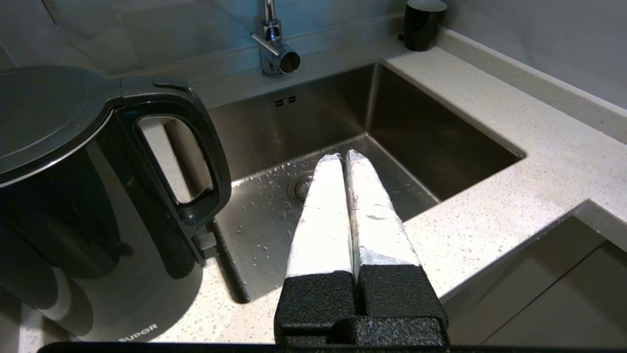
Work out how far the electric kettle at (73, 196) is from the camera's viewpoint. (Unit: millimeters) 196 mm
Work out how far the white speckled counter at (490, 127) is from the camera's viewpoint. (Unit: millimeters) 568 mm
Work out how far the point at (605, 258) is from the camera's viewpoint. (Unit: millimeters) 475 mm
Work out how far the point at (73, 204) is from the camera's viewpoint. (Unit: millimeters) 198 mm
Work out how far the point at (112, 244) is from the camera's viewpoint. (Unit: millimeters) 235 mm
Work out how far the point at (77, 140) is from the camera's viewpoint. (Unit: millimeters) 186 mm
